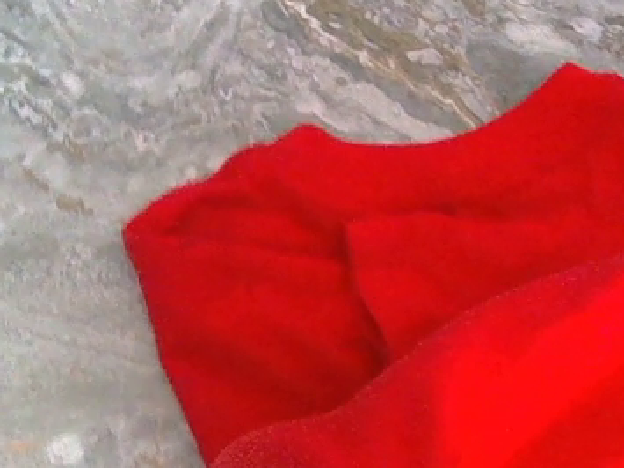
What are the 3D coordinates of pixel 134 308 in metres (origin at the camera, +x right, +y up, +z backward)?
(-0.060, -0.026, -0.245)

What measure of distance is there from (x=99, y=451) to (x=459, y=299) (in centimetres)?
13.7

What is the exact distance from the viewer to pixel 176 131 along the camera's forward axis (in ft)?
0.87

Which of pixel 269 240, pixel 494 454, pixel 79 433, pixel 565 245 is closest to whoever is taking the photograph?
pixel 494 454

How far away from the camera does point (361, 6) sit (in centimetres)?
30.1

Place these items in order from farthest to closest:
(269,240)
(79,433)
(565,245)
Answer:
(565,245) > (269,240) > (79,433)

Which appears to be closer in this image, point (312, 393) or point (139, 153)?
point (312, 393)

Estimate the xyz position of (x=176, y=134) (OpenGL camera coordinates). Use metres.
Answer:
(-0.049, 0.036, -0.266)

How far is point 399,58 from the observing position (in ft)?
0.98

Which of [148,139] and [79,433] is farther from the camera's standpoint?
[148,139]

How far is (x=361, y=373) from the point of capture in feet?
0.79

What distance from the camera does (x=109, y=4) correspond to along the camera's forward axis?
0.27m

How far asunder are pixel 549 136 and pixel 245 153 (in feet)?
0.45

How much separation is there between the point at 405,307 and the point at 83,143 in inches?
5.03

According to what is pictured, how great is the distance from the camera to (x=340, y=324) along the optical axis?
247mm

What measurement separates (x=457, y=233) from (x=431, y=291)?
28 millimetres

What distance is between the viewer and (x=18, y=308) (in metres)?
0.24

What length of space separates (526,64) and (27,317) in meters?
0.23

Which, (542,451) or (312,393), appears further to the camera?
(312,393)

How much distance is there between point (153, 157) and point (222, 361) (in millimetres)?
79

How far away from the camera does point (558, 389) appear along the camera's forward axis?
9.8cm

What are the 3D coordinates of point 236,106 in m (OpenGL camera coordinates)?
(-0.028, 0.049, -0.274)

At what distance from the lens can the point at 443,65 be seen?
30.3cm
